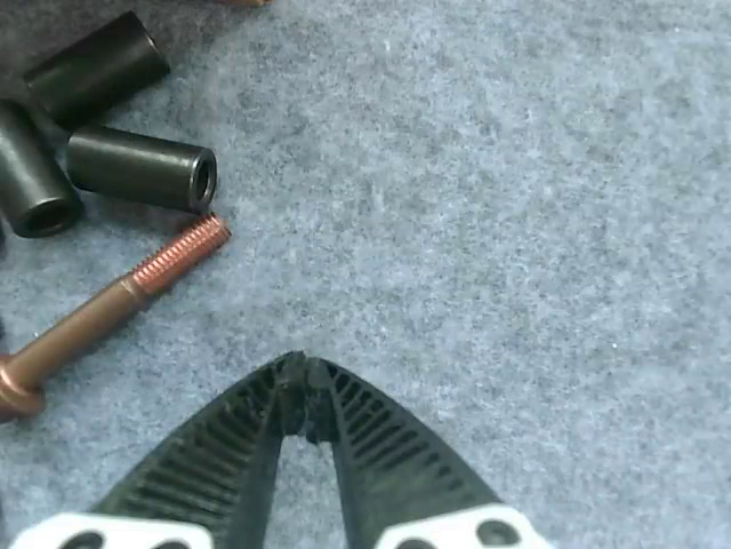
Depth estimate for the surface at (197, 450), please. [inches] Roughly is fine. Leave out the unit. 4
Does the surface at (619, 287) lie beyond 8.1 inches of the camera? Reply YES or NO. NO
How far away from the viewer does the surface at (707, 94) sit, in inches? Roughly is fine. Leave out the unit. 6
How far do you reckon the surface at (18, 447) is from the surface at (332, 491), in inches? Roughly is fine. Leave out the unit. 3
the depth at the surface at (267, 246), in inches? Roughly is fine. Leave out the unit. 6
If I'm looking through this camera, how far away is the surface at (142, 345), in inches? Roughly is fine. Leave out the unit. 5
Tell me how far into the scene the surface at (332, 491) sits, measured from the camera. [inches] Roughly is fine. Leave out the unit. 5
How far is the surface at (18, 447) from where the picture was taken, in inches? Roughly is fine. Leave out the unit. 5
